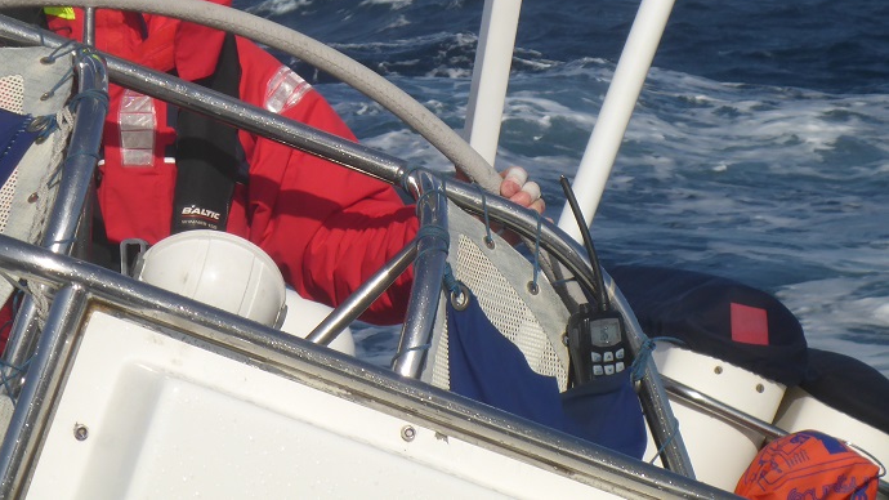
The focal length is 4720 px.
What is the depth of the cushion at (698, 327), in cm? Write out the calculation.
Edge pixels: (615, 281), (808, 350)
Physical size ~ 27.0 cm
Size in the image = sqrt((808 - 615)**2 + (350 - 281)**2) = 205 px
Distance = focal length * physical size / size in the image = 4720 * 27.0 / 205 = 621.7 cm
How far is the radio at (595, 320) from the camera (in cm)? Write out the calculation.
Edge pixels: (564, 176), (582, 385)
Physical size ~ 22.7 cm
Size in the image = sqrt((582 - 564)**2 + (385 - 176)**2) = 210 px
Distance = focal length * physical size / size in the image = 4720 * 22.7 / 210 = 510.2 cm
